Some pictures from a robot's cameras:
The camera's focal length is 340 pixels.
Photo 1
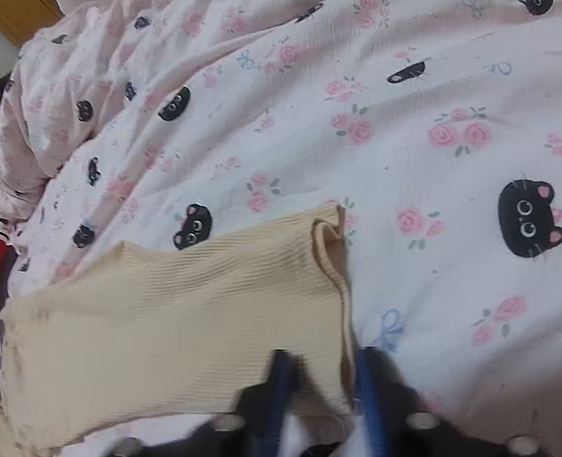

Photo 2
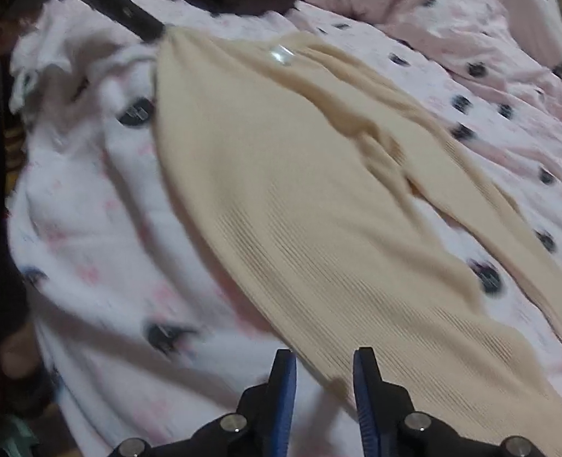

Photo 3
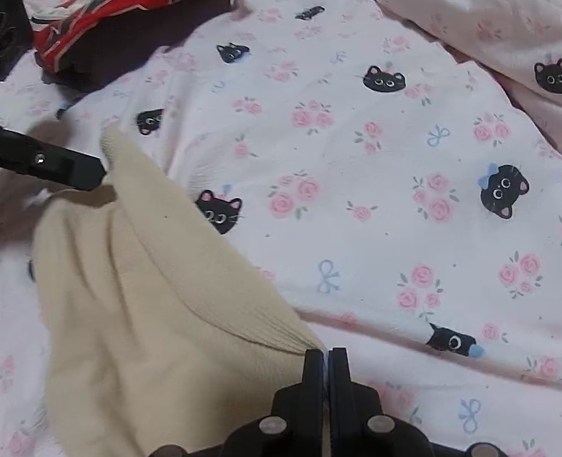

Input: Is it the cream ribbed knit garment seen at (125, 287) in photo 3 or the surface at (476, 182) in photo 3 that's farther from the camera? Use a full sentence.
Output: Between the cream ribbed knit garment seen at (125, 287) in photo 3 and the surface at (476, 182) in photo 3, the greater distance from the camera belongs to the surface at (476, 182) in photo 3.
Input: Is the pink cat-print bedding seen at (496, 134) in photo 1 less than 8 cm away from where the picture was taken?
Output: No
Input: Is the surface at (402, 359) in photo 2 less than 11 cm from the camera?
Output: No
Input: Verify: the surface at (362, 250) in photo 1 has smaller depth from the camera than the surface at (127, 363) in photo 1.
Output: Yes
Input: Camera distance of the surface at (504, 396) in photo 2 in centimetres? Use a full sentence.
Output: The depth of the surface at (504, 396) in photo 2 is 14.1 cm.
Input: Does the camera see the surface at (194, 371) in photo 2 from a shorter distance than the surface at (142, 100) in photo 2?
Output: Yes
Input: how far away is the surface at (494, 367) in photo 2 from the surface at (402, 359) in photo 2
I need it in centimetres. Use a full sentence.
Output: The 3D distance between the surface at (402, 359) in photo 2 and the surface at (494, 367) in photo 2 comes to 6.3 cm.
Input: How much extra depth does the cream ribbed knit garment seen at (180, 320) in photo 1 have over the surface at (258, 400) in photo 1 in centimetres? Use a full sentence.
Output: From the camera, the cream ribbed knit garment seen at (180, 320) in photo 1 is more distant than the surface at (258, 400) in photo 1 by 8.4 cm.
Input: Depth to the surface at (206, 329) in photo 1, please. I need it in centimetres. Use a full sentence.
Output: The camera is separated from the surface at (206, 329) in photo 1 by 16.3 cm.
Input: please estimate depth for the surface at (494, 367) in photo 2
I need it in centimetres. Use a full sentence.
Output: The surface at (494, 367) in photo 2 lies at roughly 14.9 cm from the camera.
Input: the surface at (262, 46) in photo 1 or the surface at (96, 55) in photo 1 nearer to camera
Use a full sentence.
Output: In the comparison between the surface at (262, 46) in photo 1 and the surface at (96, 55) in photo 1, the closer to the camera is the surface at (262, 46) in photo 1.
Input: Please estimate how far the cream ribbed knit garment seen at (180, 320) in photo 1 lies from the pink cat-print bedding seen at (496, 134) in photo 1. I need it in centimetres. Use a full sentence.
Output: The Euclidean distance from the cream ribbed knit garment seen at (180, 320) in photo 1 to the pink cat-print bedding seen at (496, 134) in photo 1 measures 18.4 cm.
